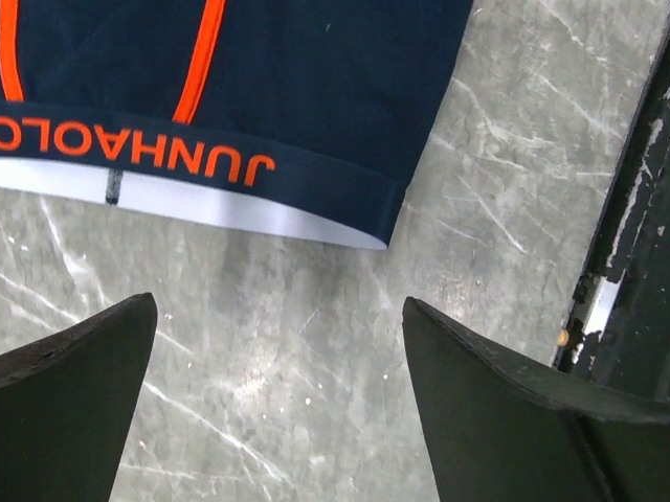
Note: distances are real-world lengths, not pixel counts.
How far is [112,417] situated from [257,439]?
15.3 cm

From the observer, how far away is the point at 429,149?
0.238m

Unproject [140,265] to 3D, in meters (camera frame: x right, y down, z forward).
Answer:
(-0.107, 0.008, 0.240)

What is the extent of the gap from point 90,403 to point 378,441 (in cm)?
18.5

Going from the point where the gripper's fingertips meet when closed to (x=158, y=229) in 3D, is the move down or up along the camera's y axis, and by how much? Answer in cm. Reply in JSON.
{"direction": "up", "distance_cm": 3.0}

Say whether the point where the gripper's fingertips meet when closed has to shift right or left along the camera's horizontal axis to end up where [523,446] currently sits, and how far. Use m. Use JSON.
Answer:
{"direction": "right", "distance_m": 0.048}

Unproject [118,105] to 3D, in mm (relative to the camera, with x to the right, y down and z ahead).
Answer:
(-112, -75, 224)

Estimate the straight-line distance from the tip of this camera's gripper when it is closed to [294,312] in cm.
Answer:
9.7

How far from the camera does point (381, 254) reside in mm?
242

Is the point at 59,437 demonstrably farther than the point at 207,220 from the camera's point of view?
No

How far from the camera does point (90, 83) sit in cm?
22.3

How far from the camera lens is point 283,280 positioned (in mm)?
242

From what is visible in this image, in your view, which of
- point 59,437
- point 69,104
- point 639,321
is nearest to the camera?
point 59,437

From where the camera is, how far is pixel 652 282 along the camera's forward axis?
244mm

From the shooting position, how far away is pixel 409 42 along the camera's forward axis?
9.05 inches

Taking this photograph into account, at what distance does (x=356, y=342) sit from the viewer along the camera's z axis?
246 millimetres

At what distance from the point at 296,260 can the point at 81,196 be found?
123mm

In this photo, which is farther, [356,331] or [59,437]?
[356,331]

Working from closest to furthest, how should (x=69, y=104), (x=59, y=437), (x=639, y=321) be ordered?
1. (x=59, y=437)
2. (x=69, y=104)
3. (x=639, y=321)

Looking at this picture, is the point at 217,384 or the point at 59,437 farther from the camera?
the point at 217,384

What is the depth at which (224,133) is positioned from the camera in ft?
0.748

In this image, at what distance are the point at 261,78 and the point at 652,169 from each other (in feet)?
0.665

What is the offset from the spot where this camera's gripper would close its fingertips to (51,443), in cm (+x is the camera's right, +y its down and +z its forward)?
(-3.6, 1.9, -6.6)

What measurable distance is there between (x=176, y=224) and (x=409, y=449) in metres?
0.177

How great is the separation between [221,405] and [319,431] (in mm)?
57

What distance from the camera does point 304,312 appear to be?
0.244 m

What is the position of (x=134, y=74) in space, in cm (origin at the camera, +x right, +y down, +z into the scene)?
(-10.3, -9.1, 22.3)
